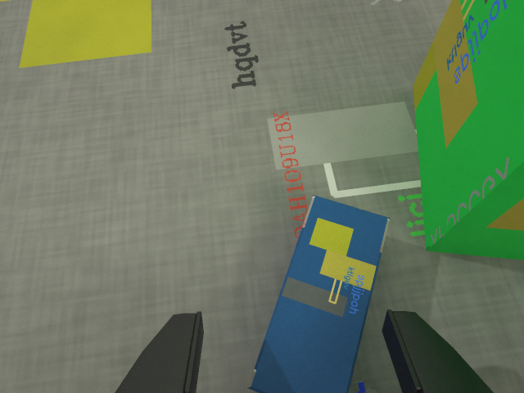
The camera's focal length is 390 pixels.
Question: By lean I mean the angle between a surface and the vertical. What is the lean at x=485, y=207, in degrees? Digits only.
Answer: 0

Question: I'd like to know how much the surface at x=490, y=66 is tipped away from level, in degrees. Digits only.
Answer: 90

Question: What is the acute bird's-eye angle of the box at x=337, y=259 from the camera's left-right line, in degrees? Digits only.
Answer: 70

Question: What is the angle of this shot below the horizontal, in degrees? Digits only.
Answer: 64

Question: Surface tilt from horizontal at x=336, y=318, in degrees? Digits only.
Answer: 0

